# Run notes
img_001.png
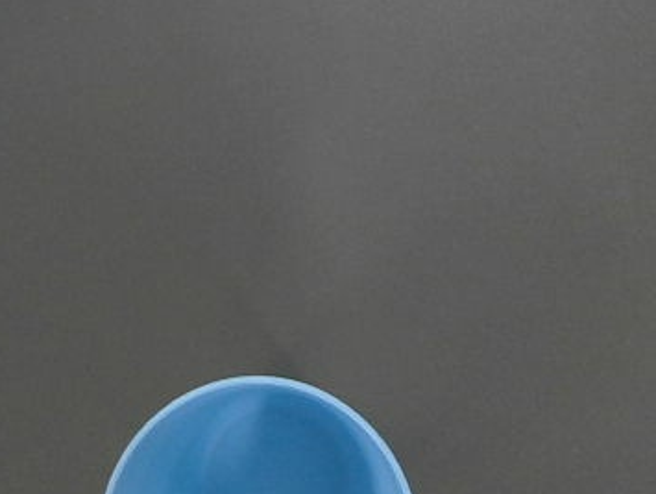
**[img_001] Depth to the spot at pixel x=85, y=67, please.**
Roughly 12 inches from the viewpoint.

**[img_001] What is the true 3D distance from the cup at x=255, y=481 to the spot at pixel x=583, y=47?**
Around 7 inches.

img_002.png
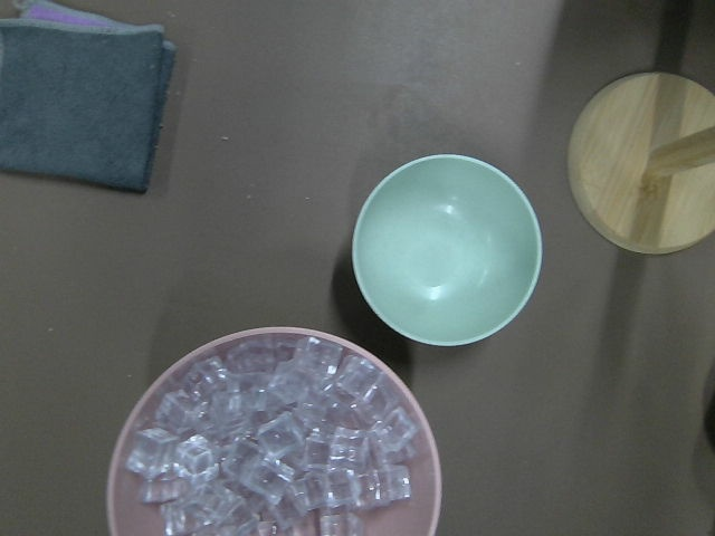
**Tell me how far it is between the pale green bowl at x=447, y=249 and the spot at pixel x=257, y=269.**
I get 6 inches.

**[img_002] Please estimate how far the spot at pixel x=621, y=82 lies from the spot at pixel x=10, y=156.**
19 inches or so.

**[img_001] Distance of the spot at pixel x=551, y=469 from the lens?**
About 11 inches.

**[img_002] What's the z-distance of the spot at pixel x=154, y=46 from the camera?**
It's 15 inches away.

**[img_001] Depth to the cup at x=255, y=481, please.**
It's about 11 inches away.

